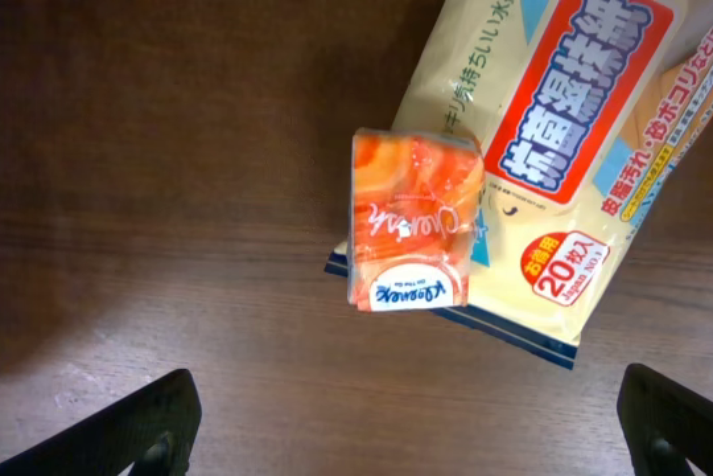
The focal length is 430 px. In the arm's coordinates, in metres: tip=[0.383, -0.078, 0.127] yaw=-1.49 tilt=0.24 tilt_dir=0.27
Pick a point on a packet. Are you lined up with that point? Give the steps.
Packet: pixel (544, 78)
Spot straight below the gripper: (419, 274)
Error right in the image: about 0.050 m
Error up in the image: about 0.080 m
Image right, in the arm's axes = (cos(yaw), sin(yaw)) = (cos(-1.49), sin(-1.49)) = (0.081, -0.997)
Image up, in the arm's axes = (-sin(yaw), cos(yaw)) = (0.997, 0.081)
Move = error right * image right + error up * image up = 0.050 * (0.081, -0.997) + 0.080 * (0.997, 0.081) = (0.084, -0.043) m
New position = tip + move = (0.383, -0.078) + (0.084, -0.043) = (0.467, -0.121) m
Length of the move = sqrt(0.084^2 + (-0.043)^2) = 0.094 m
Lined up (within 0.02 m)? 0.094 >= 0.02, so no
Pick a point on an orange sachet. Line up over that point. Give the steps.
Orange sachet: pixel (417, 172)
Spot straight below the gripper: (419, 274)
Error right in the image: about -0.002 m
Error up in the image: about 0.042 m
Image right, in the arm's axes = (cos(yaw), sin(yaw)) = (cos(-1.49), sin(-1.49)) = (0.081, -0.997)
Image up, in the arm's axes = (-sin(yaw), cos(yaw)) = (0.997, 0.081)
Move = error right * image right + error up * image up = -0.002 * (0.081, -0.997) + 0.042 * (0.997, 0.081) = (0.042, 0.005) m
New position = tip + move = (0.383, -0.078) + (0.042, 0.005) = (0.425, -0.073) m
Length of the move = sqrt(0.042^2 + 0.005^2) = 0.042 m
Lined up before moving (within 0.02 m)? 0.042 >= 0.02, so no
